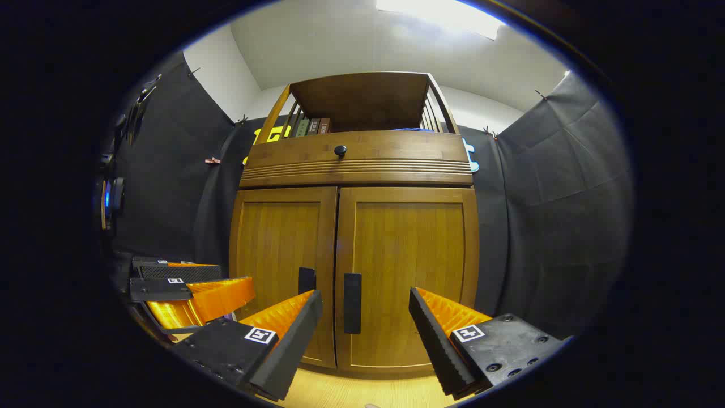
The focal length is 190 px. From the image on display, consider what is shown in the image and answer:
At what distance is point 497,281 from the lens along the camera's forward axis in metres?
0.78

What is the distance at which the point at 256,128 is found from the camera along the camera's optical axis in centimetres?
91.6

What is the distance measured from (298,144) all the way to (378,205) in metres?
0.26

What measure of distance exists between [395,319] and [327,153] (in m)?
0.41

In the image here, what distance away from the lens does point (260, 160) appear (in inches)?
15.49

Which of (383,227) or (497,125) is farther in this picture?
(497,125)

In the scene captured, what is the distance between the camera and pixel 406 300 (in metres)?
0.28

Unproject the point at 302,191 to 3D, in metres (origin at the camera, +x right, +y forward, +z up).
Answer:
(-0.126, 0.354, 0.039)

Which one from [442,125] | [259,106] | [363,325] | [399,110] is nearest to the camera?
[363,325]

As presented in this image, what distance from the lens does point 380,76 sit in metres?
0.51

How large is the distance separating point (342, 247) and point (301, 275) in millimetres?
95

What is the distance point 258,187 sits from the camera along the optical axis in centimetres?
37.5

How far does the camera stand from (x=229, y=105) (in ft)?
3.32

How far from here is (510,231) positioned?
0.82 meters

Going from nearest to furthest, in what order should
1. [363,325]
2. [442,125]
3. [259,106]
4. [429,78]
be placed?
[363,325], [429,78], [442,125], [259,106]

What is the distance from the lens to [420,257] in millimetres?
298

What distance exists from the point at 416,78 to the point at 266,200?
0.70m

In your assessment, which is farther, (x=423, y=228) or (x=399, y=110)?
(x=399, y=110)

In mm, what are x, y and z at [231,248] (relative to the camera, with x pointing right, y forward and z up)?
(-311, 335, -107)

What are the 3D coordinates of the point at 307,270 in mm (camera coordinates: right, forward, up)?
(-98, 290, -122)

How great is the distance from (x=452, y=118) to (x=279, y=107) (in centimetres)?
58.3

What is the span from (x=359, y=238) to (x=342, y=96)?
0.68 metres

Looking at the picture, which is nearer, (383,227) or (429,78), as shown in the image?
(383,227)
